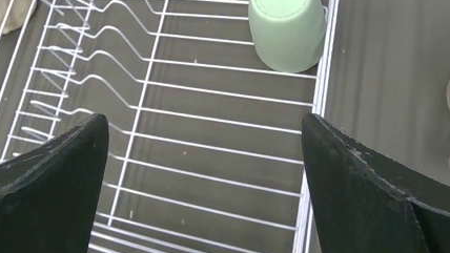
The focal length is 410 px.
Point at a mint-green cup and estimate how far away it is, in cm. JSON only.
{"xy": [288, 23], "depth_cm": 34.1}
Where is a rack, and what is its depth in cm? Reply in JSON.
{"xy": [138, 41], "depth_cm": 51.7}
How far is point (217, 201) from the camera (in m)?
0.426
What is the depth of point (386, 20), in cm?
43.2
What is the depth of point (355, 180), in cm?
9.4
